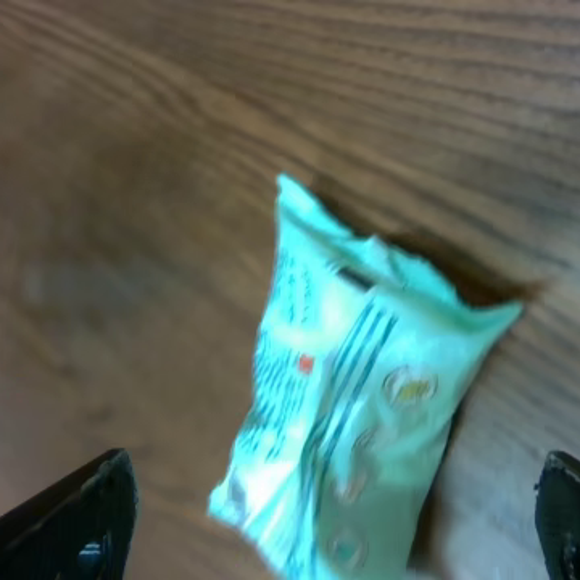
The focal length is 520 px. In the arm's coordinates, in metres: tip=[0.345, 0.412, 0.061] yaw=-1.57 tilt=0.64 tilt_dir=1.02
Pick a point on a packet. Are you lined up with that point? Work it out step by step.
Packet: at (347, 427)
Going straight down, the gripper lands at: (441, 399)
Error right in the picture: about -0.023 m
Error up in the picture: about -0.009 m
Picture right, in the arm's axes = (cos(yaw), sin(yaw)) = (cos(-1.57), sin(-1.57)) = (0.001, -1.000)
Picture up, in the arm's axes = (-sin(yaw), cos(yaw)) = (1.000, 0.001)
Move = error right * picture right + error up * picture up = -0.023 * (0.001, -1.000) + (-0.009) * (1.000, 0.001) = (-0.009, 0.023) m
Target = tip + move = (0.345, 0.412) + (-0.009, 0.023) = (0.336, 0.435) m
Length of the move = sqrt((-0.009)^2 + 0.023^2) = 0.025 m
Lined up (within 0.02 m)? 0.025 >= 0.02, so no
